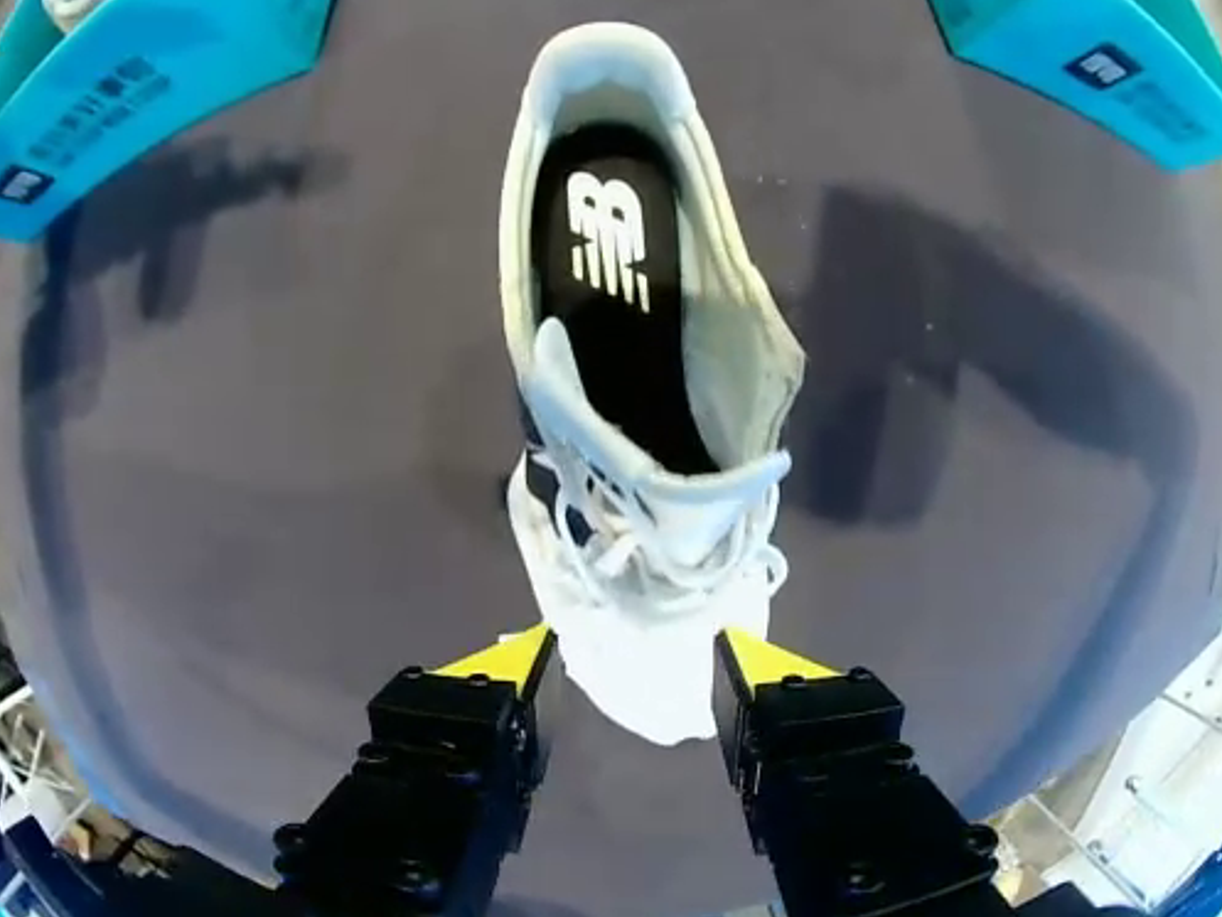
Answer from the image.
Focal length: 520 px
The camera is separated from the shoe at pixel (657,357) by 21 cm.
The camera is separated from the dark insole at pixel (608,242) by 20 cm.
The camera is separated from the white tongue at pixel (551,394) by 13 cm.
A straight line from the dark insole at pixel (608,242) to the shoe at pixel (657,357) would be 5 cm long.
